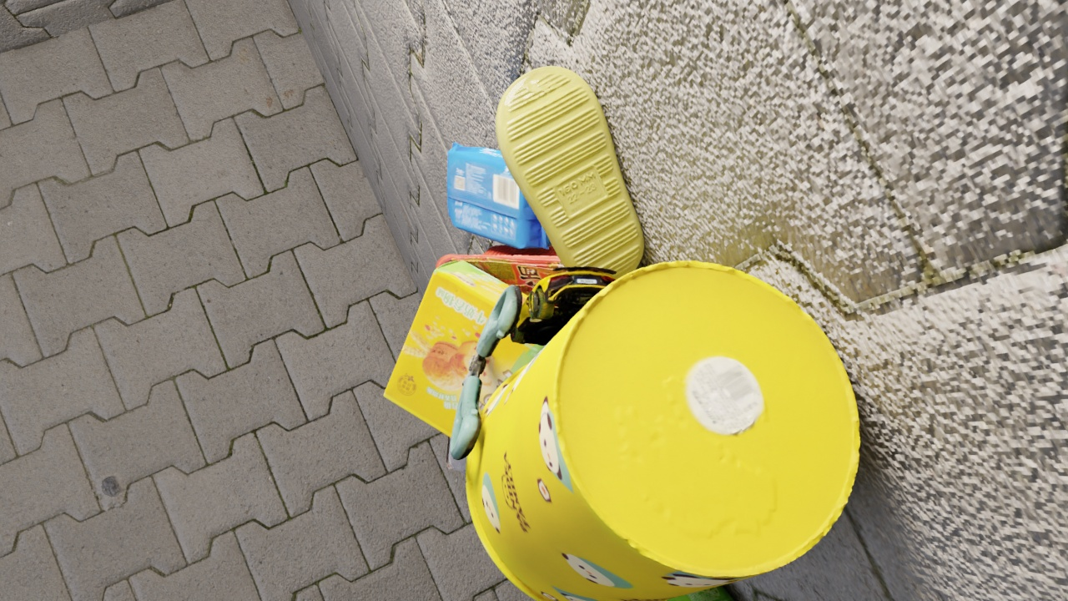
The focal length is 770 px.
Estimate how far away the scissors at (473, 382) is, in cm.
65.4
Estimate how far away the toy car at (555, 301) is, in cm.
64.8
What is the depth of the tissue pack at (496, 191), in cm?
83.7
